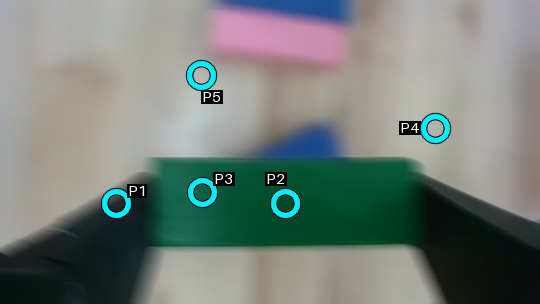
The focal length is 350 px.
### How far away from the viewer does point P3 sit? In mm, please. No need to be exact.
92 millimeters.

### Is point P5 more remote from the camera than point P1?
Yes.

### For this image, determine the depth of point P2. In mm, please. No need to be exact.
93 millimeters.

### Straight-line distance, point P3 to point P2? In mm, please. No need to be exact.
22 millimeters.

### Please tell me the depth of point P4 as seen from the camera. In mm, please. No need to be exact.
220 millimeters.

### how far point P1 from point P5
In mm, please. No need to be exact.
134 millimeters.

